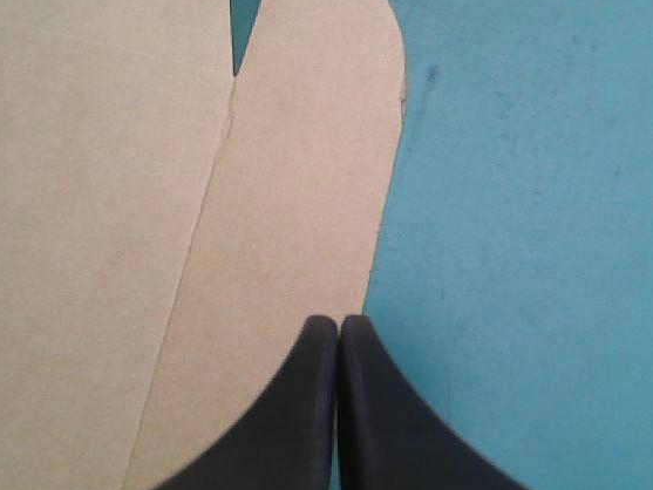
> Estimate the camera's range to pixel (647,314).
29.7 cm
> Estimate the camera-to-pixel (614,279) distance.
30.0 cm
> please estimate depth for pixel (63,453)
30.4 cm
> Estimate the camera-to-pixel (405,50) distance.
32.6 cm
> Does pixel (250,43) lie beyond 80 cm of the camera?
No
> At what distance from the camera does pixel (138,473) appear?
30.2 cm
